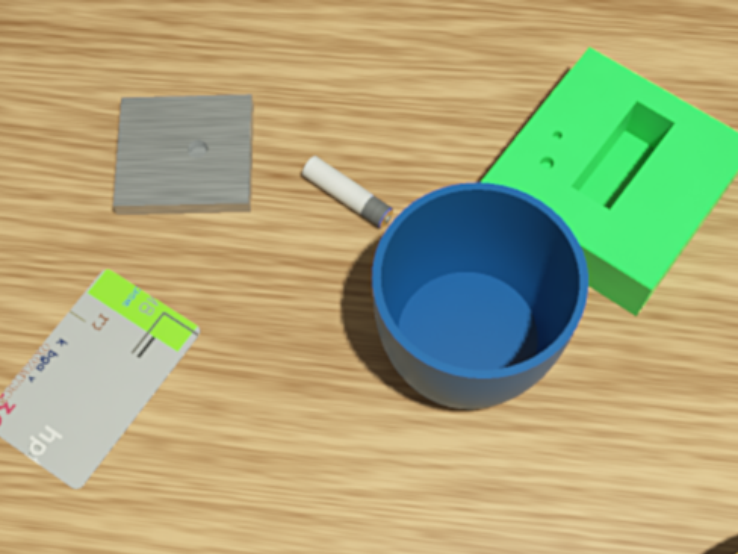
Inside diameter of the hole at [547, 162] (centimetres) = 0.6
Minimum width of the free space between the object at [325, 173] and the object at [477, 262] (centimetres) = 2.8
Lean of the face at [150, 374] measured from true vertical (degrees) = 90
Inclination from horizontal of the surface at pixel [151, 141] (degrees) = 0
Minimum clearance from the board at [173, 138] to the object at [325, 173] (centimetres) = 2.4
